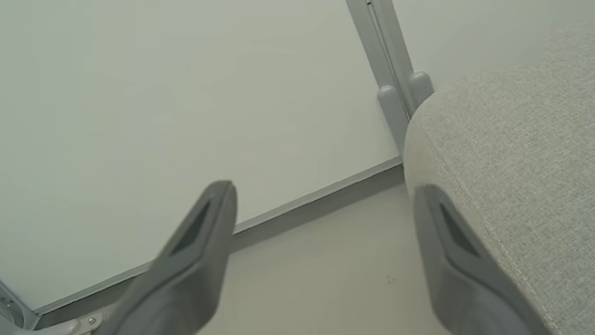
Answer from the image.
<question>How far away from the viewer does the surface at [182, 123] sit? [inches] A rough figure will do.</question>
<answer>34 in</answer>
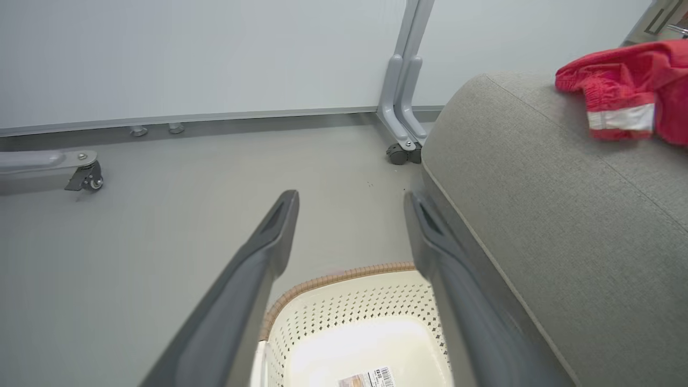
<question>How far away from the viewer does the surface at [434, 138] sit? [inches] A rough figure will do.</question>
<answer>21 in</answer>
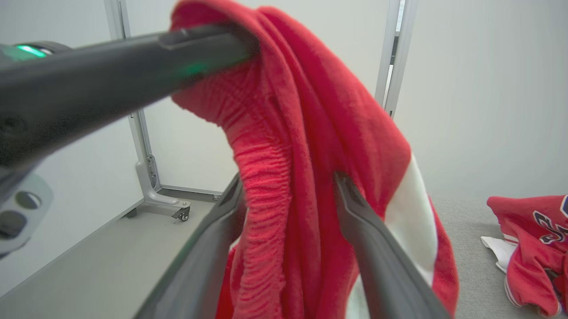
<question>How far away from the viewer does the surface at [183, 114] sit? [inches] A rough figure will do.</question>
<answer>36 in</answer>
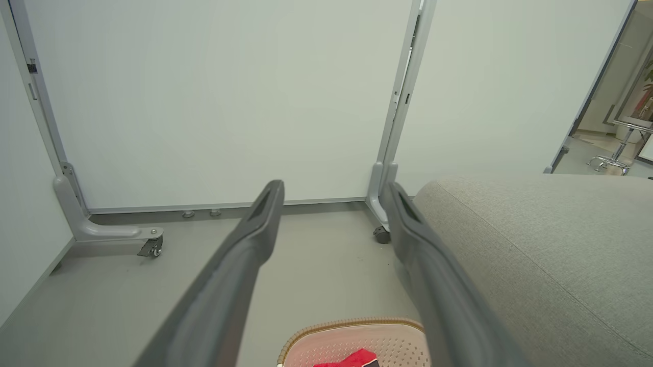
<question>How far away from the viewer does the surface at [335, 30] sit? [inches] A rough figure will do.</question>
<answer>28 in</answer>
